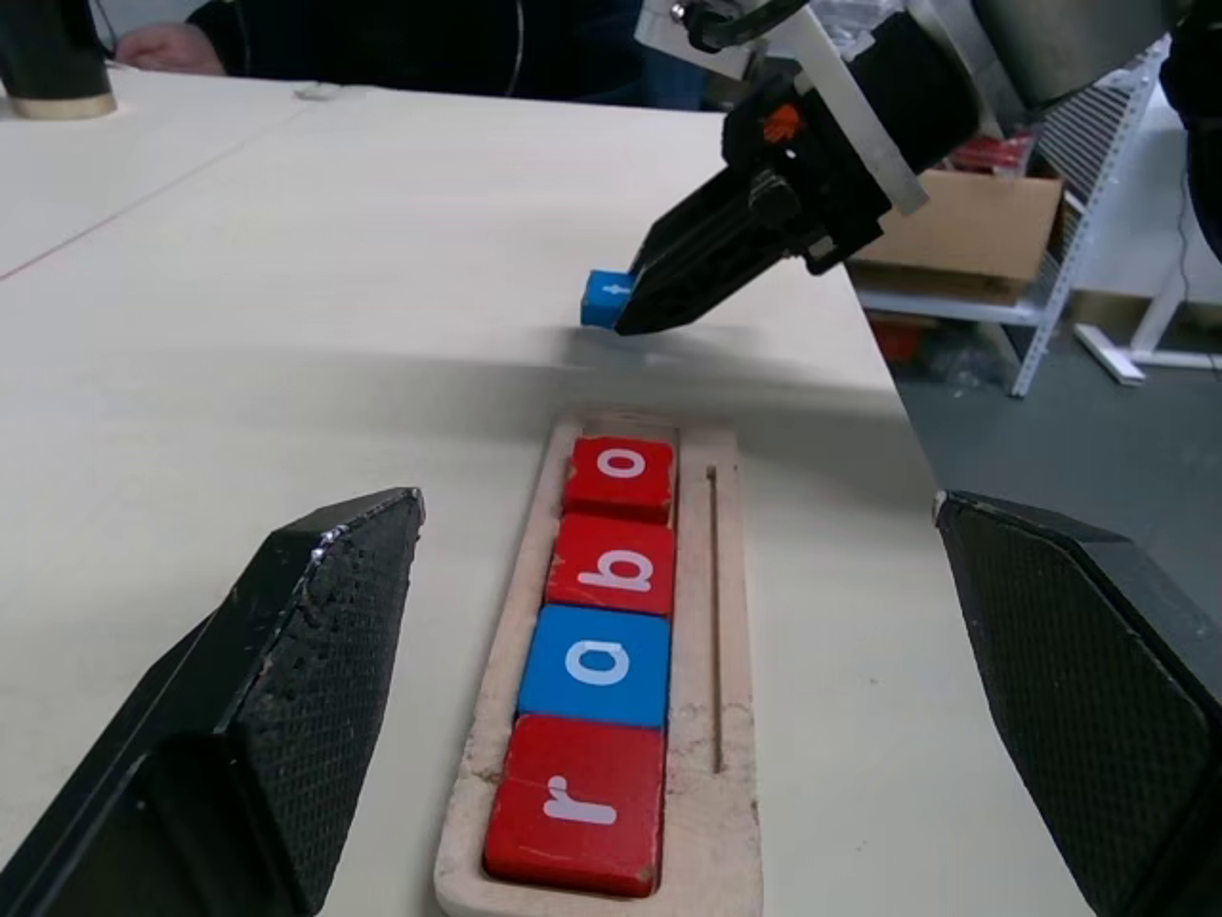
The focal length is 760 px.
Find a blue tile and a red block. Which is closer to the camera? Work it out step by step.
Blue tile: pixel (600, 663), depth ≈ 16.9 cm
Red block: pixel (575, 822), depth ≈ 13.9 cm
Comparison: 13.9 < 16.9
Answer: red block
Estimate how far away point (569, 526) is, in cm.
20.5
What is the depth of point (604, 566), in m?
0.19
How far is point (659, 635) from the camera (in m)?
0.18
